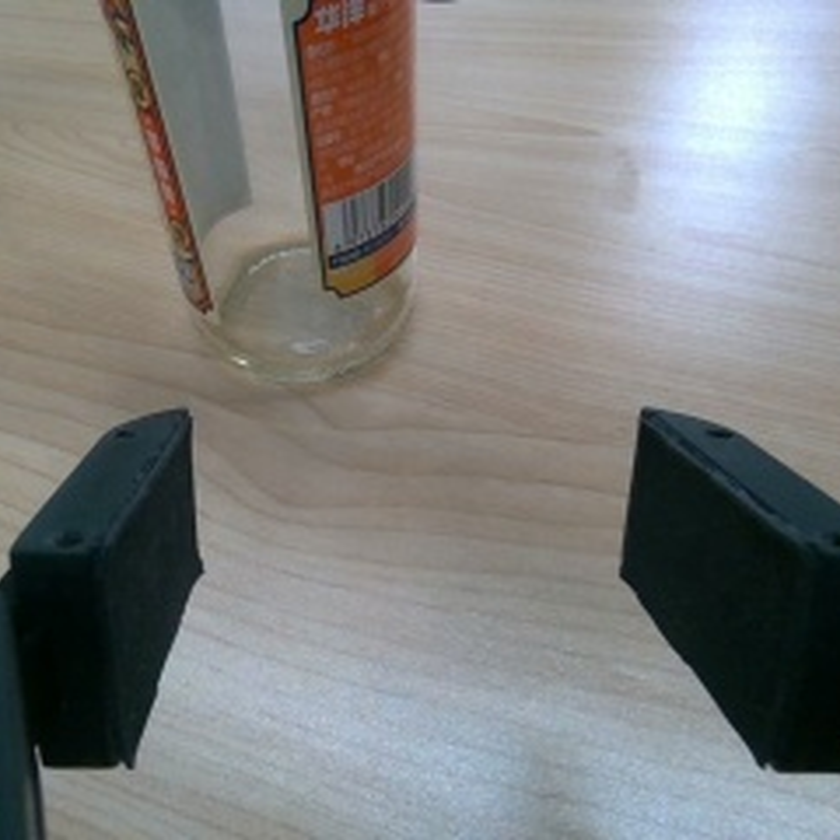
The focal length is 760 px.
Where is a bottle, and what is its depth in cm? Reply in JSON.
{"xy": [313, 71], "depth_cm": 13.6}
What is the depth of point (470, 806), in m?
0.127
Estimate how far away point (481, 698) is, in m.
0.139
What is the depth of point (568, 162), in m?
0.255
